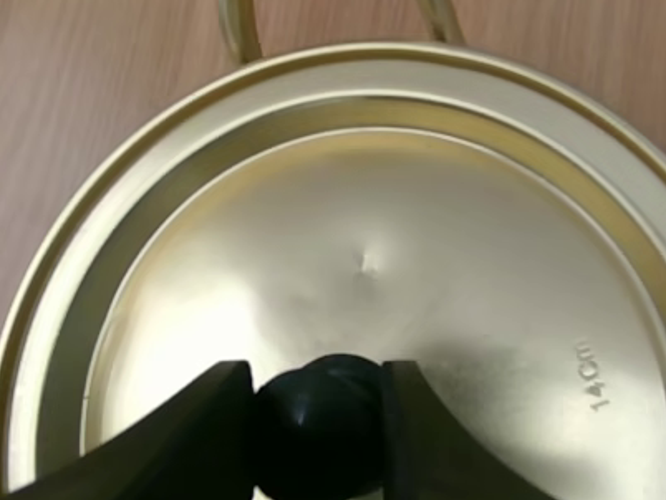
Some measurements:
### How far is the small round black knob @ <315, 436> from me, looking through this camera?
about 11.7 cm

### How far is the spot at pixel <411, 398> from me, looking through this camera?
about 10.4 cm

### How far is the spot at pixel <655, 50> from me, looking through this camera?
about 16.1 cm

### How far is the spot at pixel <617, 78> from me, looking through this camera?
about 16.3 cm

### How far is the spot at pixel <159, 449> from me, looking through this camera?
about 8.8 cm

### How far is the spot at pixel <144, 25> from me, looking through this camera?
about 20.4 cm

